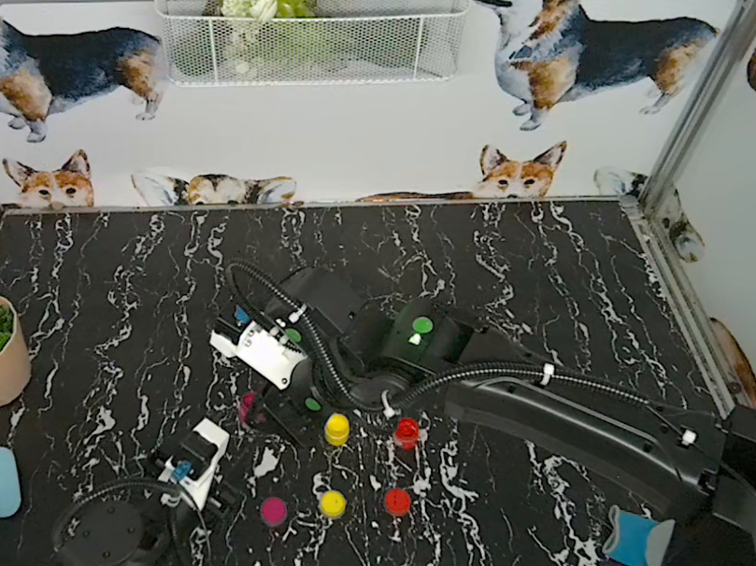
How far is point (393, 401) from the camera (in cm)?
52.7
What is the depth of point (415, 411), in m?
0.542
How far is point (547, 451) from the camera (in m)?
0.505
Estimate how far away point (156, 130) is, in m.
1.164
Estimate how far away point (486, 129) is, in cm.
117.9
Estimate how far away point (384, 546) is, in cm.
86.4
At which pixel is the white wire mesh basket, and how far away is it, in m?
(406, 20), 0.863 m
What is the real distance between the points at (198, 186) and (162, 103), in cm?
18.1
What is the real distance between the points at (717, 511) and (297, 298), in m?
0.314
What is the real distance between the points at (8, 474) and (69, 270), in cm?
36.2
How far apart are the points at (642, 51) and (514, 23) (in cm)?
21.2
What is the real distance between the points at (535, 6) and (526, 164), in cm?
30.5
